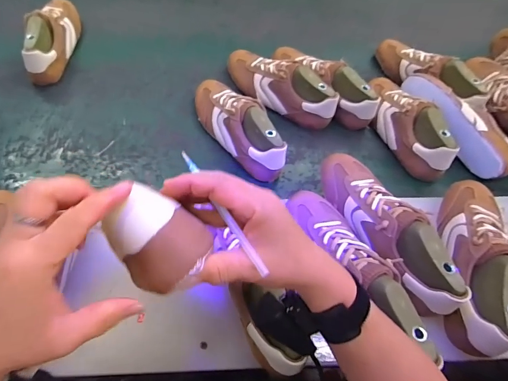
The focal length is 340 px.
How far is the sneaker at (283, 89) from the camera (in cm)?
72.8
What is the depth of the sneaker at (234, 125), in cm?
65.4
